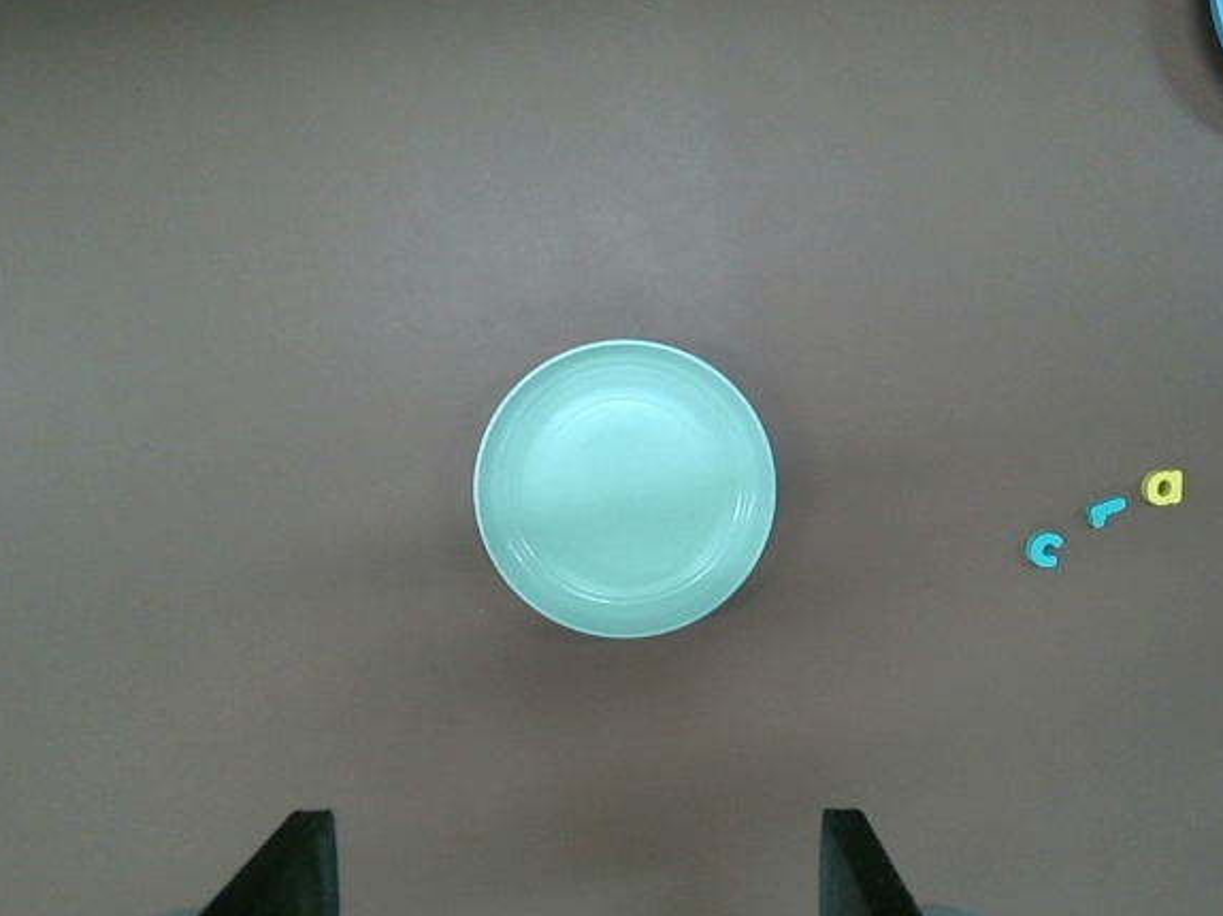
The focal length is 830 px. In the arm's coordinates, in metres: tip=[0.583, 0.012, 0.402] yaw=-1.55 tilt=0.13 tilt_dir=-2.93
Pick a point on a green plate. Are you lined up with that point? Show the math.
Green plate: pixel (627, 488)
Spot straight below the gripper: (602, 479)
Offset right in the image ≈ 0.017 m
Offset up in the image ≈ -0.007 m
Image right, in the arm's axes = (cos(yaw), sin(yaw)) = (cos(-1.55), sin(-1.55)) = (0.021, -1.000)
Image up, in the arm's axes = (-sin(yaw), cos(yaw)) = (1.000, 0.021)
Move = offset right * image right + offset up * image up = 0.017 * (0.021, -1.000) + (-0.007) * (1.000, 0.021) = (-0.007, -0.017) m
Goal = tip + move = (0.583, 0.012) + (-0.007, -0.017) = (0.576, -0.005) m
Distance to move = sqrt((-0.007)^2 + (-0.017)^2) = 0.018 m
Lined up (within 0.02 m)? 0.018 < 0.02, so yes
